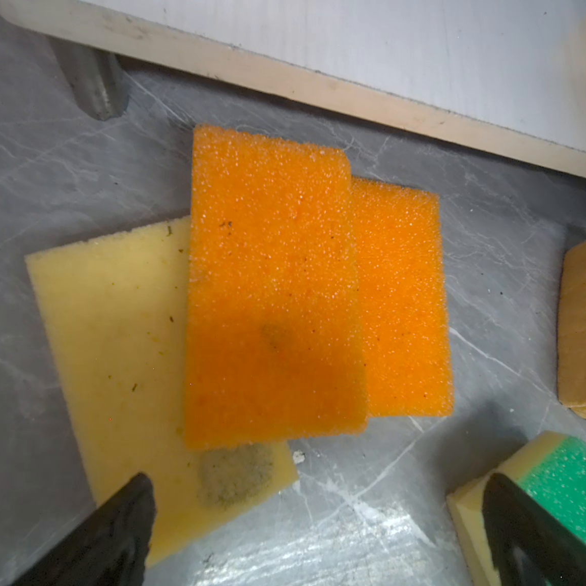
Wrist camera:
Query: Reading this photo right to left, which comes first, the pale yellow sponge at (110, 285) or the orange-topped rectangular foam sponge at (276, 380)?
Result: The orange-topped rectangular foam sponge.
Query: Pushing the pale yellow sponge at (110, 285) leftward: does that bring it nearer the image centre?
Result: No.
